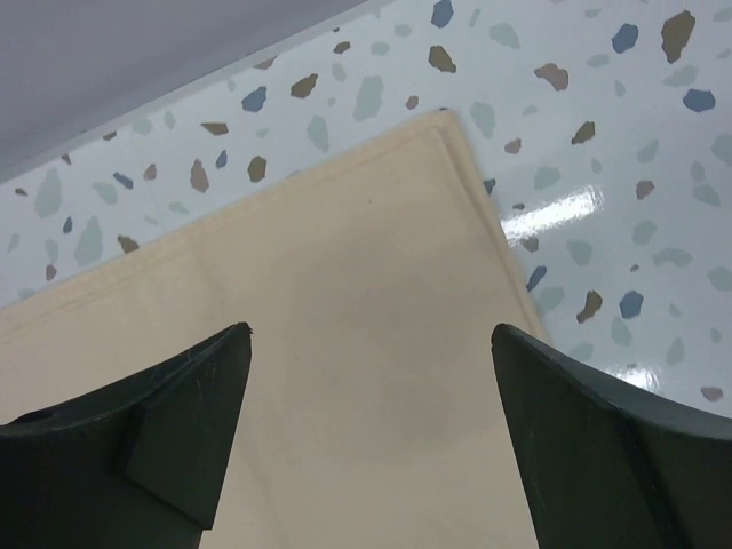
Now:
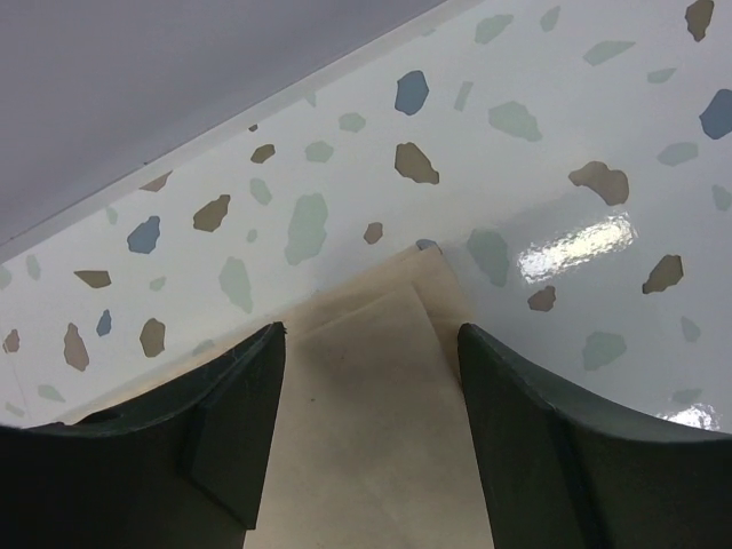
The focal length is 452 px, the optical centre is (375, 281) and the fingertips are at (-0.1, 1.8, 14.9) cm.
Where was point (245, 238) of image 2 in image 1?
[326, 103]
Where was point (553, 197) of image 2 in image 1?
[524, 84]
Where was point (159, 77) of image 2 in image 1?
out of view
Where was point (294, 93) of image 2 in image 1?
[365, 8]
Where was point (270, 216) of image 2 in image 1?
[344, 89]
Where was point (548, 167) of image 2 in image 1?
[522, 65]
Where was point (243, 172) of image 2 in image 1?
[327, 59]
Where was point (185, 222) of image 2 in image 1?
[285, 91]
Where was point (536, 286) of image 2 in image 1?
[510, 138]
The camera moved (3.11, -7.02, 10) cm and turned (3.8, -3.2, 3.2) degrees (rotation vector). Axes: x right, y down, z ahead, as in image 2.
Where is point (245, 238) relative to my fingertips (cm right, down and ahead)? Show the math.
Match in image 1: (326, 103)
Lens distortion: small
Without the rotation = (326, 103) rotated by (-3.8, 3.2, -3.2) degrees = (344, 140)
Shift in x = 344 - 245 = 99 px
Pixels from centre = 344 - 375 = -31 px
Depth = (focal length * move right - pixels from centre * move ahead) / shift = (452 * 3.11 - (-31) * 10) / 99 = (1405.72 - (-310)) / 99 = 1715.72 / 99 = 17.3 cm
Right of the camera = (x - centre x) * depth / focal length = (245 - 375) * 17.3 / 452 = -5.0 cm
Down from the camera = (y - centre y) * depth / focal length = (238 - 281) * 17.3 / 452 = -1.6 cm
Offset = (right, down, depth) - fingertips = (-5.0, -1.6, 17.3) - (-0.1, 1.8, 14.9) = (-4.9, -3.4, 2.4) cm
Between the fingers? no
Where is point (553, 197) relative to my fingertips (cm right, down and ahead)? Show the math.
Match in image 1: (524, 84)
Lens distortion: small
Without the rotation = (524, 84) rotated by (-3.8, 3.2, -3.2) degrees = (538, 107)
Shift in y = 107 - 197 = -90 px
Pixels from centre = 107 - 281 = -174 px
Depth = (focal length * move down - pixels from centre * move ahead) / shift = (452 * (-7.02) - (-174) * 10) / (-90) = (-3173.04 - (-1740)) / (-90) = -1433.04 / (-90) = 15.9 cm
Right of the camera = (x - centre x) * depth / focal length = (553 - 375) * 15.9 / 452 = 6.3 cm
Down from the camera = (y - centre y) * depth / focal length = (197 - 281) * 15.9 / 452 = -3.0 cm
Offset = (right, down, depth) - fingertips = (6.3, -3.0, 15.9) - (-0.1, 1.8, 14.9) = (6.4, -4.8, 1.0) cm
Between the fingers? no
